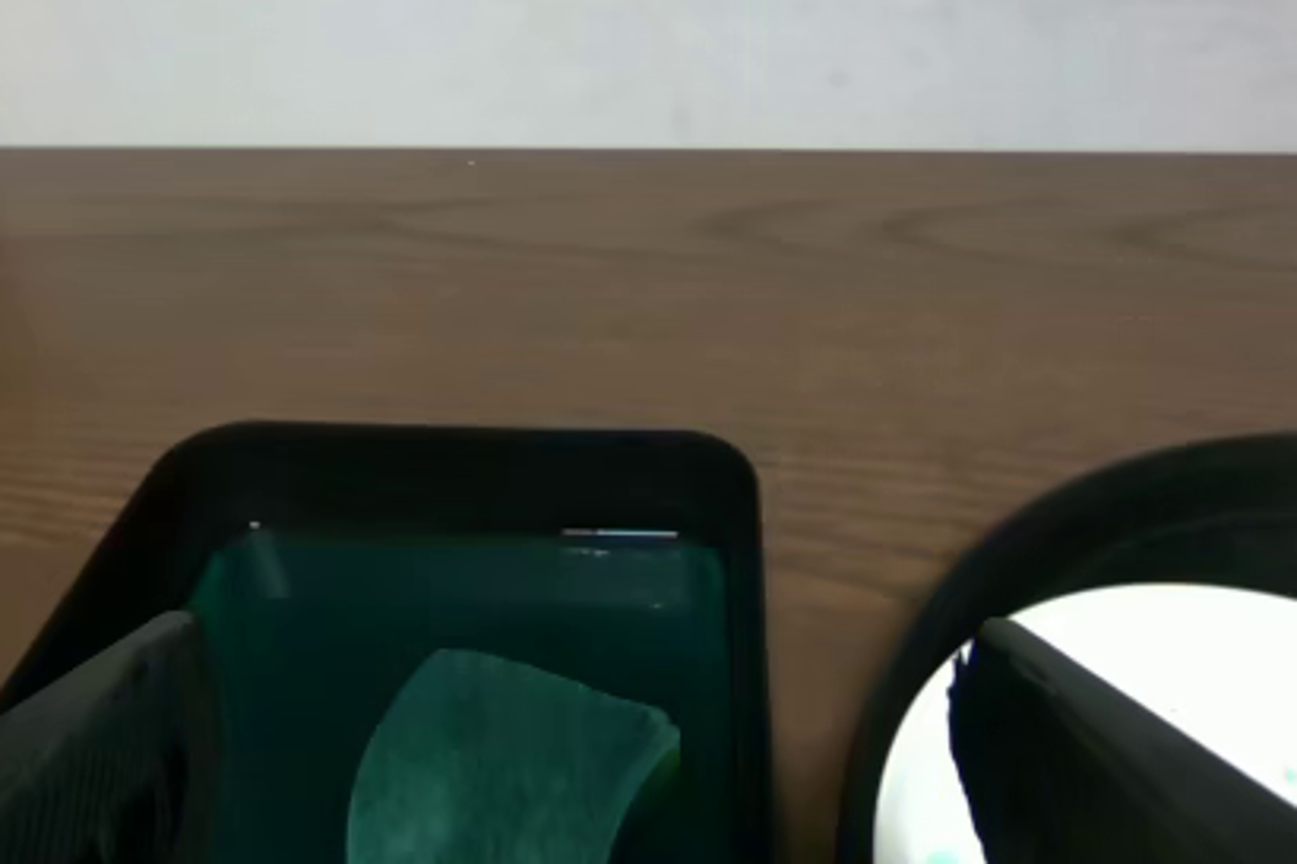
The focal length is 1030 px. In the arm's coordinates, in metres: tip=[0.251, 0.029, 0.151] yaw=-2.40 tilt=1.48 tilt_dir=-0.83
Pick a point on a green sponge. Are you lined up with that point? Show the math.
Green sponge: at (510, 761)
Where the gripper would land, going straight down: below the image
Error right in the image ≈ -0.023 m
Error up in the image ≈ 0.083 m
Image right, in the arm's axes = (cos(yaw), sin(yaw)) = (cos(-2.40), sin(-2.40)) = (-0.737, -0.675)
Image up, in the arm's axes = (-sin(yaw), cos(yaw)) = (0.675, -0.737)
Move = error right × image right + error up × image up = -0.023 × (-0.737, -0.675) + 0.083 × (0.675, -0.737) = (0.073, -0.046) m
New position = tip + move = (0.251, 0.029) + (0.073, -0.046) = (0.324, -0.017) m
Distance to move = √(0.073² + (-0.046)²) = 0.086 m
Lined up (within 0.02 m)? 0.086 ≥ 0.02, so no
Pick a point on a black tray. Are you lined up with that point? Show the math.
Black tray: at (1279, 511)
Where the gripper would land, going straight down: below the image
Error right in the image ≈ 0.214 m
Error up in the image ≈ 0.180 m
Image right, in the arm's axes = (cos(yaw), sin(yaw)) = (cos(-2.40), sin(-2.40)) = (-0.737, -0.675)
Image up, in the arm's axes = (-sin(yaw), cos(yaw)) = (0.675, -0.737)
Move = error right × image right + error up × image up = 0.214 × (-0.737, -0.675) + 0.180 × (0.675, -0.737) = (-0.036, -0.277) m
New position = tip + move = (0.251, 0.029) + (-0.036, -0.277) = (0.215, -0.248) m
Distance to move = √((-0.036)² + (-0.277)²) = 0.279 m
Lined up (within 0.02 m)? 0.279 ≥ 0.02, so no
